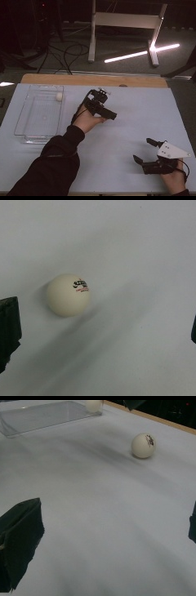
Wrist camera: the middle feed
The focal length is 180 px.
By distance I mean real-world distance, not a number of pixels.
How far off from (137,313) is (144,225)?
0.392ft

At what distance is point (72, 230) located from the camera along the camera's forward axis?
0.697 feet

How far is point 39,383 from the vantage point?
15.5 centimetres

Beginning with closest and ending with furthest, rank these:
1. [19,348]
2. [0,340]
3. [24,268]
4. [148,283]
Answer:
[0,340]
[19,348]
[24,268]
[148,283]

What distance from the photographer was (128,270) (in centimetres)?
20.9

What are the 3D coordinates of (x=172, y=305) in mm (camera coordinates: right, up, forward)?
(84, -9, 204)

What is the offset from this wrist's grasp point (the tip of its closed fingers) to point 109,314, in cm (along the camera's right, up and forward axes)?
(0.7, -1.0, 7.3)

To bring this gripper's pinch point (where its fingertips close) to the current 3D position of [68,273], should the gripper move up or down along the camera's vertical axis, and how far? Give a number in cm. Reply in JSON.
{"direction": "up", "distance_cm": 3.5}

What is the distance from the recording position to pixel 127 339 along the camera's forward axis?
0.182 metres

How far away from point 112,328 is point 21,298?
97 millimetres

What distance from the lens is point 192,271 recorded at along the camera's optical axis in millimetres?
224

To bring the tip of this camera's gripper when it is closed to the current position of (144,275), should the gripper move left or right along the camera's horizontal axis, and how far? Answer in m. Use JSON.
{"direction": "right", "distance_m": 0.049}

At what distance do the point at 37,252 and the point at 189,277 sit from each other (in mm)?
183

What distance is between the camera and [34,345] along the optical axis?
164mm

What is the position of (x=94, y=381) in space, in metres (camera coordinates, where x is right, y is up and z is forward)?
(-0.004, -0.078, 0.164)

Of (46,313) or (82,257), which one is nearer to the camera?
(46,313)

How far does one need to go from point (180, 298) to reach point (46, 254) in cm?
16.1

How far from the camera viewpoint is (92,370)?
0.167 meters

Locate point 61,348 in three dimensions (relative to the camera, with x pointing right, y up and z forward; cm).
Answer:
(-3.5, -4.8, 16.8)

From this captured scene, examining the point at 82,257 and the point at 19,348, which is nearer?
the point at 19,348

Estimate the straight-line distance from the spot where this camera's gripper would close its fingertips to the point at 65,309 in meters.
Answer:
0.051

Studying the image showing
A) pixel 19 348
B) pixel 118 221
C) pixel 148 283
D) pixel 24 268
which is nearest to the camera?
pixel 19 348

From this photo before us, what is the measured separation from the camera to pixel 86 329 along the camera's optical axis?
0.584 ft

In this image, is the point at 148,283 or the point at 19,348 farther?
the point at 148,283

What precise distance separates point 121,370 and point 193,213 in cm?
23.6

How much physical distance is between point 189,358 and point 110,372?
0.282 ft

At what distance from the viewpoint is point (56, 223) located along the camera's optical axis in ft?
0.696
